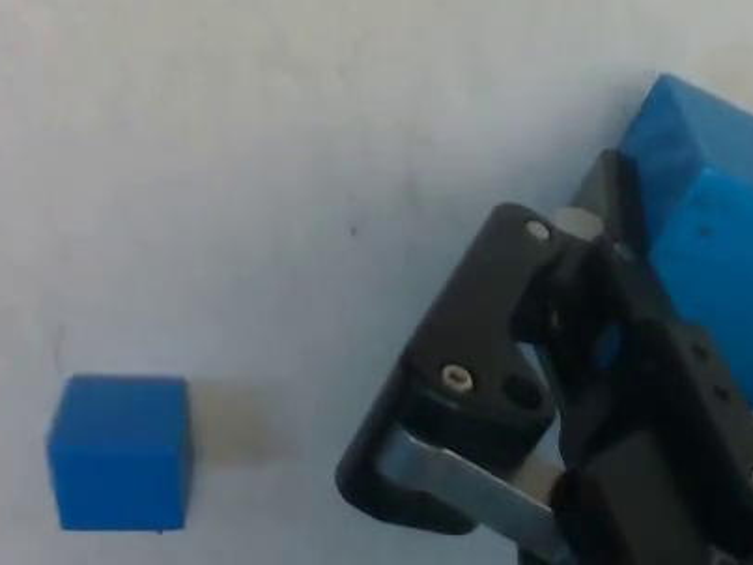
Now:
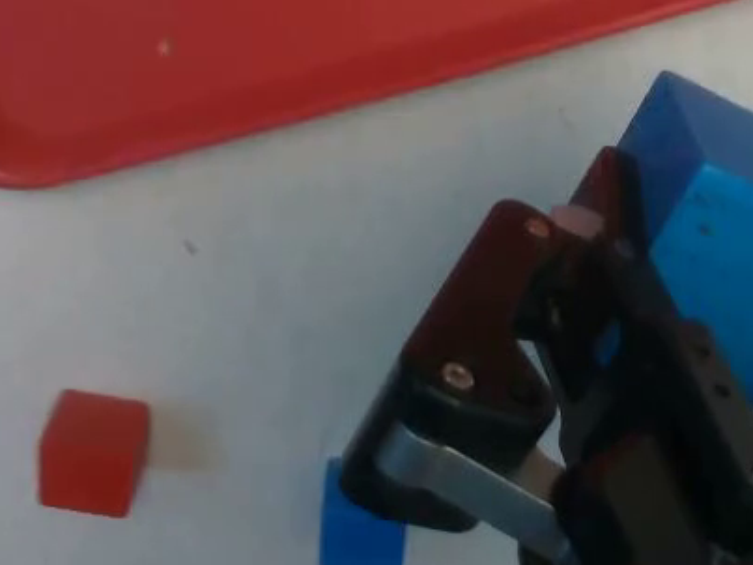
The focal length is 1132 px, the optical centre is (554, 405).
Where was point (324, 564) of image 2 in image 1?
[69, 523]
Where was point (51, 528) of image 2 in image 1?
out of view
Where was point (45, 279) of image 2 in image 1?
out of view
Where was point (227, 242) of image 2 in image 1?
out of view
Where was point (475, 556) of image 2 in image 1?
[310, 501]
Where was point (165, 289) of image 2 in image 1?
out of view
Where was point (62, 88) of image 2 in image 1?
out of view
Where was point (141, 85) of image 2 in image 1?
out of view
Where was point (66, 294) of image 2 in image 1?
out of view
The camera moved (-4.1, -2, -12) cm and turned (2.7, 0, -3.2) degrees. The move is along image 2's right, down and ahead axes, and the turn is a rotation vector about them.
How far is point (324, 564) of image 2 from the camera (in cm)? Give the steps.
Match in image 1: (69, 523)
Lens distortion: small
Corrected for the turn = (69, 523) rotated by (-2.7, 0, 3.2) degrees = (59, 550)
Parallax in x = 59 - 324 = -265 px
Pixels from centre = 59 - 554 = -495 px
Depth = (focal length × move right - pixels from centre × move ahead) / parallax = (1132 × (-4.1) - (-495) × (-12)) / (-265) = (-4641.2 - 5940) / (-265) = -10581.2 / (-265) = 39.9 cm
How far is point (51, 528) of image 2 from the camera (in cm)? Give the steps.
Match in image 1: out of view, so can't triangulate
Estimated depth ≈ 42.2 cm
